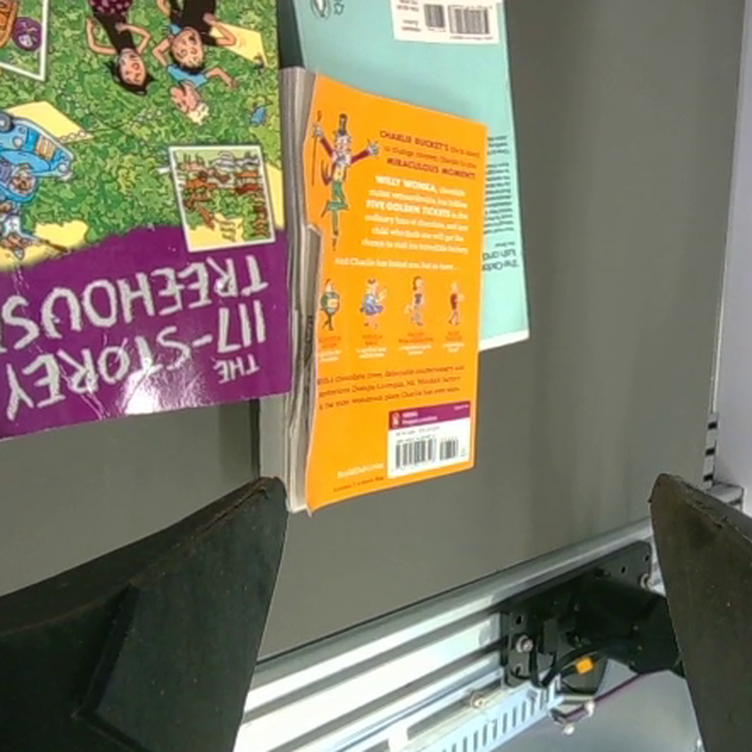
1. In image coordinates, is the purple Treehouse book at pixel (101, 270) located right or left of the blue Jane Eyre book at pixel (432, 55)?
Left
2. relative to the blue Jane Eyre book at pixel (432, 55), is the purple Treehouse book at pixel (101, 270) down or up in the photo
Down
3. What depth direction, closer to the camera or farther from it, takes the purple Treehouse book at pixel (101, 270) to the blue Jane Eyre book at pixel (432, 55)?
Farther
